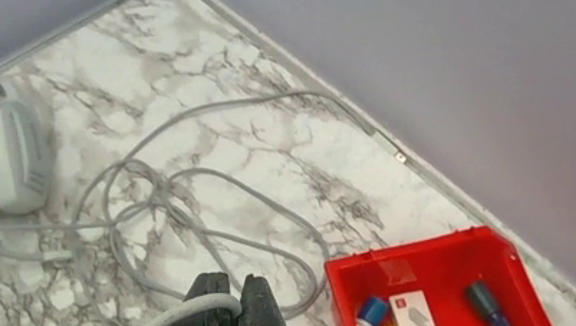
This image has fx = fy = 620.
range the spot at 497,267 to the spot at 479,10 (cm) = 21
which nearer the spot at 559,183 vs the spot at 48,7 = spot at 559,183
depth at the spot at 453,2 (cm) = 52
the spot at 479,10 distance to camera (cm) = 50
the spot at 497,267 or the spot at 160,7 nearer camera = spot at 497,267
depth of the spot at 481,269 (cm) = 55
